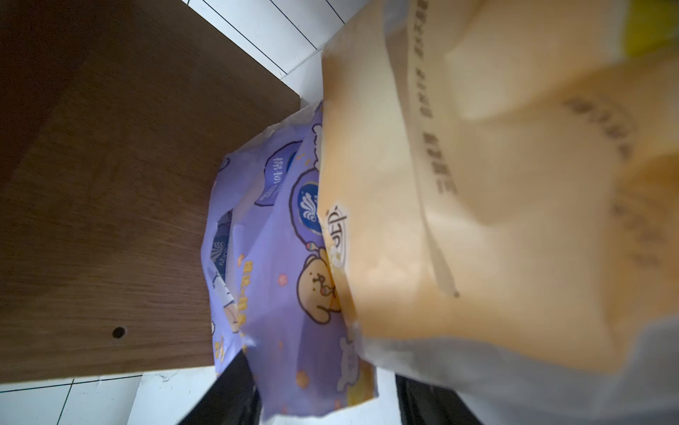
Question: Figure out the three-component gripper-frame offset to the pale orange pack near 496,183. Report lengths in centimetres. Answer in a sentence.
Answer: The arm brings its fingertips to the pale orange pack near 496,183 by translating the gripper 3.3 cm to the right, 7.1 cm up and 1.6 cm back.

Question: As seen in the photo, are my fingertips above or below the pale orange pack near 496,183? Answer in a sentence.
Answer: The fingertips appear below the pale orange pack near 496,183 in the photo.

